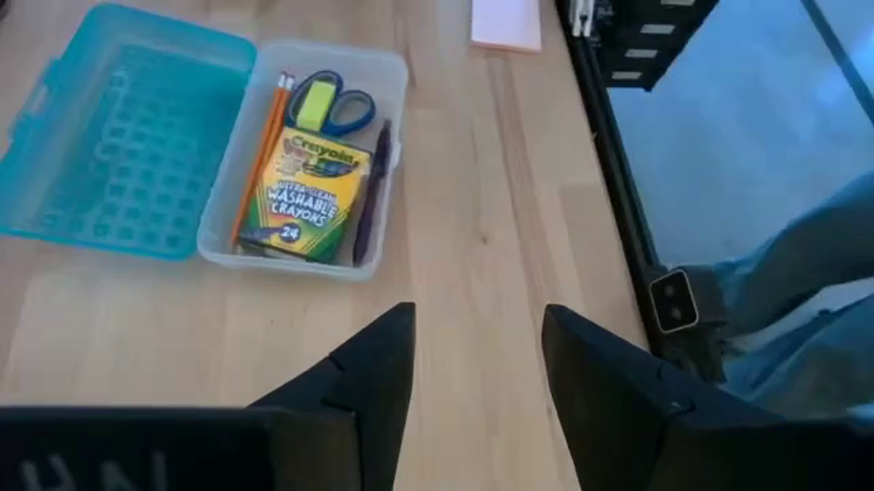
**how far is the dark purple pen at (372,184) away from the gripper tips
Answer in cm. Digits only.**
27.7

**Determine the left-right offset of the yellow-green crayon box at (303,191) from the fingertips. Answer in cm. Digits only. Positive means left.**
+11.5

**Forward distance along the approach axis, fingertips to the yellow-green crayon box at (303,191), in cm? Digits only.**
23.4

